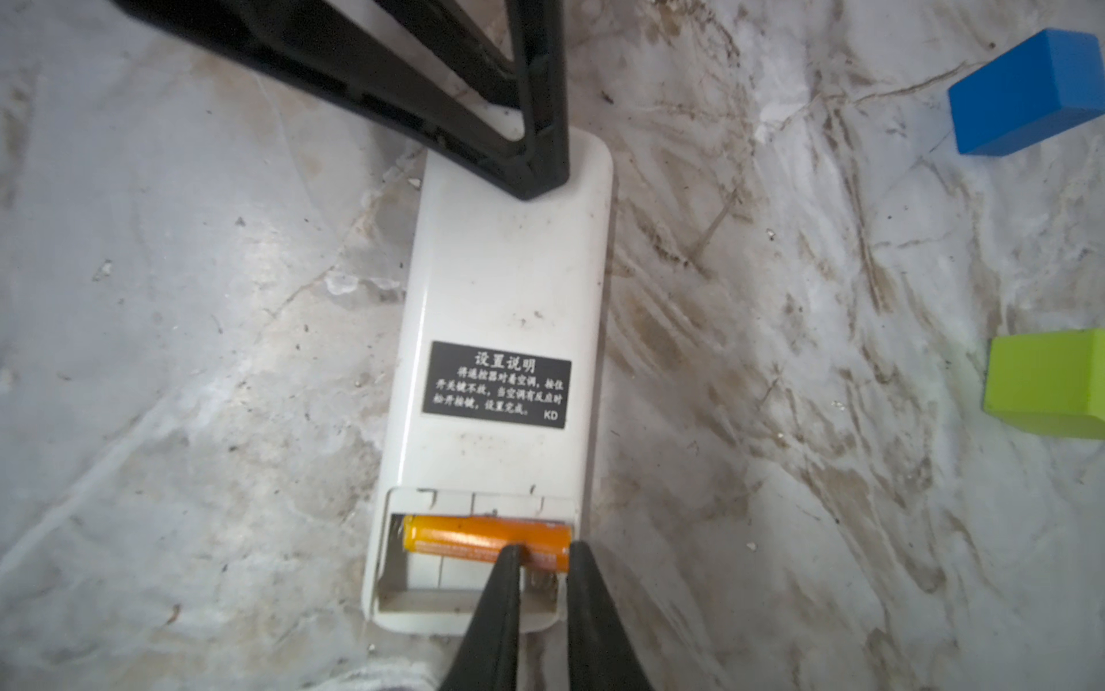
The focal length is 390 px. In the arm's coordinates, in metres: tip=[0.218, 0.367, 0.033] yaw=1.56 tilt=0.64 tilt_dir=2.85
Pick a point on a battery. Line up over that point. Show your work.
Battery: at (446, 536)
Spot straight below the gripper: (539, 563)
Error right in the image ~ -0.022 m
Error up in the image ~ 0.007 m
Image right, in the arm's axes = (cos(yaw), sin(yaw)) = (cos(1.56), sin(1.56)) = (0.011, 1.000)
Image up, in the arm's axes = (-sin(yaw), cos(yaw)) = (-1.000, 0.011)
Move = error right * image right + error up * image up = -0.022 * (0.011, 1.000) + 0.007 * (-1.000, 0.011) = (-0.007, -0.022) m
Goal = tip + move = (0.218, 0.367) + (-0.007, -0.022) = (0.211, 0.345) m
Length of the move = sqrt((-0.007)**2 + (-0.022)**2) = 0.023 m
Already lined up (within 0.02 m)? 0.023 >= 0.02, so no
